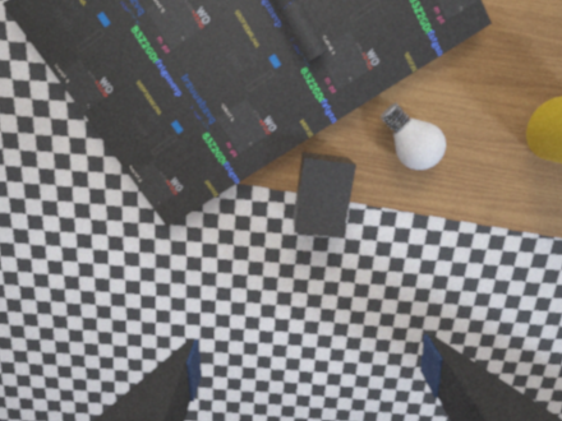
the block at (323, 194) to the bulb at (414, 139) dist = 6.5 cm
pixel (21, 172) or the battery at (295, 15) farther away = Pixel (21, 172)
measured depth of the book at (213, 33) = 24.9 cm
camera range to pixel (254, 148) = 26.6 cm
